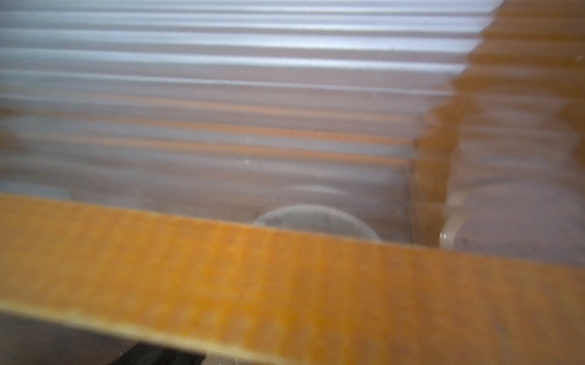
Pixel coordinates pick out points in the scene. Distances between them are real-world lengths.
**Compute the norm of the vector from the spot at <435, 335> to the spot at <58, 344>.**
28.2 cm.

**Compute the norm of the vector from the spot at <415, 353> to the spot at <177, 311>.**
7.5 cm.

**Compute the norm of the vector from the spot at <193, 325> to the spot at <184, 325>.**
0.3 cm.

